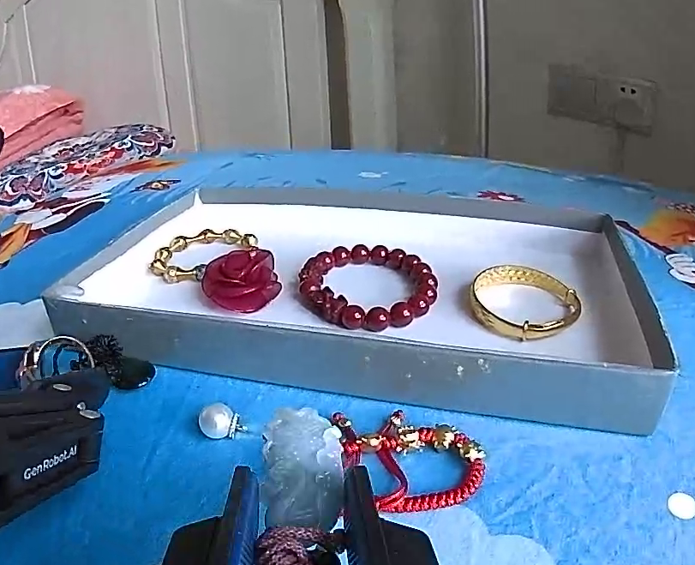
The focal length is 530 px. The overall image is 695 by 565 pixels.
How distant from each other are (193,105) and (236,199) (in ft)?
2.63

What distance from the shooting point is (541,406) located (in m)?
0.19

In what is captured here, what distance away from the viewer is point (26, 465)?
11.4 cm

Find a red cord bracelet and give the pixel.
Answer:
[415, 463]

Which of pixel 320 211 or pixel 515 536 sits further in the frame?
pixel 320 211

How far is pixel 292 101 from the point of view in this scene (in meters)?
0.97

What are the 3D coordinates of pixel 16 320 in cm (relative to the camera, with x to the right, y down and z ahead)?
(-21.0, 1.8, 29.0)

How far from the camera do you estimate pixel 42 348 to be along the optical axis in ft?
0.70

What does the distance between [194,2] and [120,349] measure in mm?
975

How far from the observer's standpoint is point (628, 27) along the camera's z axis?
683 millimetres

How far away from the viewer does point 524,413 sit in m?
0.20

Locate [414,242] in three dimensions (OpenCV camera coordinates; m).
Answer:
(0.043, -0.026, 0.341)

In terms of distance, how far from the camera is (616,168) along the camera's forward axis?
0.79 meters

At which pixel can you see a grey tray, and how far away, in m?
(356, 365), 0.208 m

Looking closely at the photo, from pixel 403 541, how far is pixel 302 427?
0.161 feet

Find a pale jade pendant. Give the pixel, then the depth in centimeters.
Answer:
(300, 467), 11.9 centimeters

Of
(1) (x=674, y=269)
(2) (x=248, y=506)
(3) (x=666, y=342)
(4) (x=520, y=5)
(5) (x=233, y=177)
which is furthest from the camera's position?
(4) (x=520, y=5)

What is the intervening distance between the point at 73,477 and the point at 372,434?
0.10m

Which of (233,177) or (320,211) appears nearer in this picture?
(320,211)

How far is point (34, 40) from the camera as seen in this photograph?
1221mm
